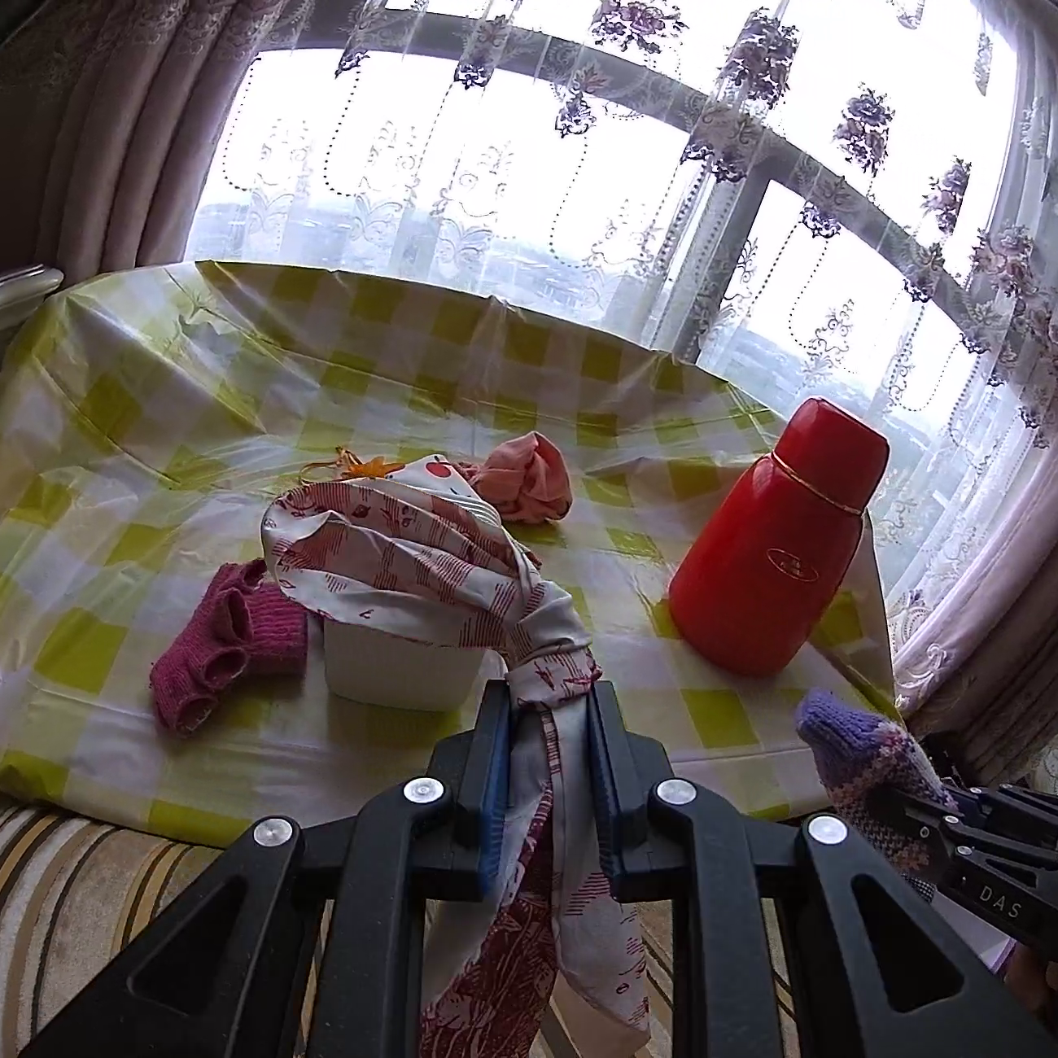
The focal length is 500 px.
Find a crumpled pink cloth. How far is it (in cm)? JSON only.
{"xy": [534, 476], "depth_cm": 44.8}
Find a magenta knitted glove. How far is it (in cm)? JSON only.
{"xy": [225, 643], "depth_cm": 22.8}
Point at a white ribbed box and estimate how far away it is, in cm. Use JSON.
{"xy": [400, 663], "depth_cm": 24.9}
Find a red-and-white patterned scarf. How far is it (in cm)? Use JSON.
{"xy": [424, 553], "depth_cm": 12.1}
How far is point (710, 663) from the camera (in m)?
0.404
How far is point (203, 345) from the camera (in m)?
0.416
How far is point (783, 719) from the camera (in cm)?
37.0
